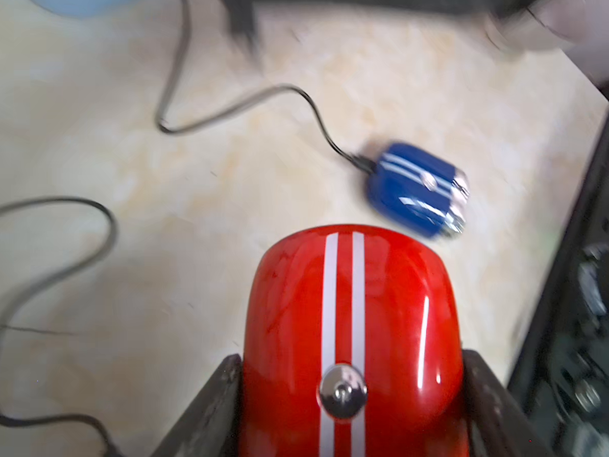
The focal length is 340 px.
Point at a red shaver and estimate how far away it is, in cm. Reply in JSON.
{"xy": [348, 303], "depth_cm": 7.9}
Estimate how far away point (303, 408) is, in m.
0.074
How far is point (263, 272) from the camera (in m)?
0.087
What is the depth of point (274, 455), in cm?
7.4
